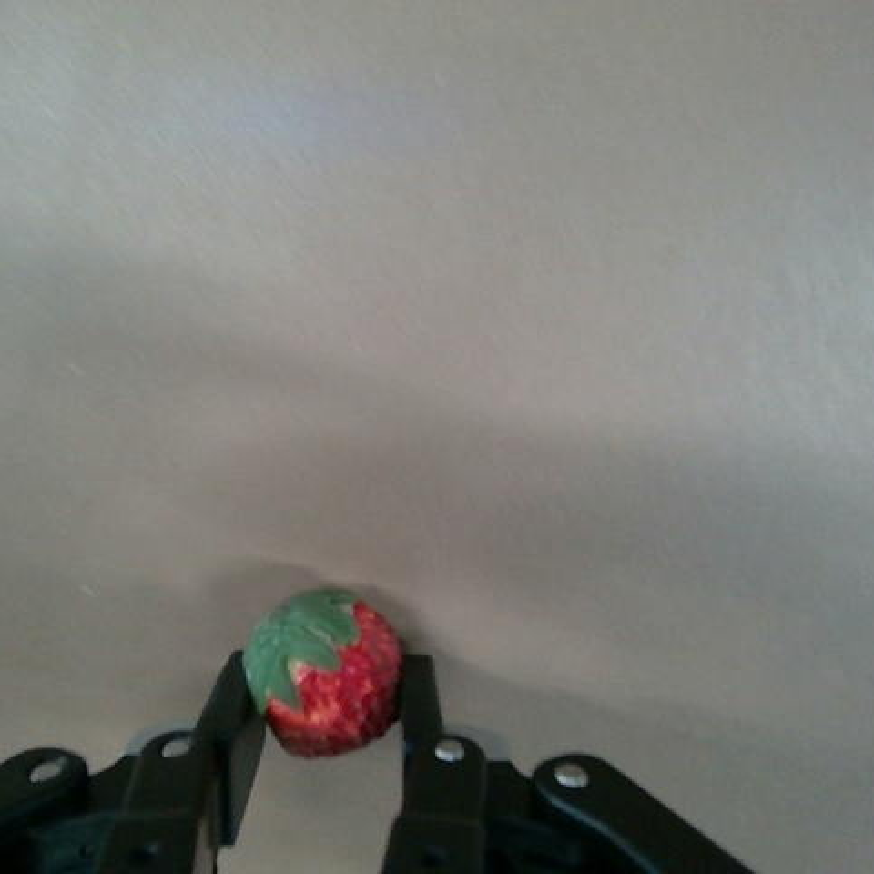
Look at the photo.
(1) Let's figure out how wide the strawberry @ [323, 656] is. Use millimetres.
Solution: 31 millimetres
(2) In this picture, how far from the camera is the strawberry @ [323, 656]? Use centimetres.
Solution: 13.6 centimetres
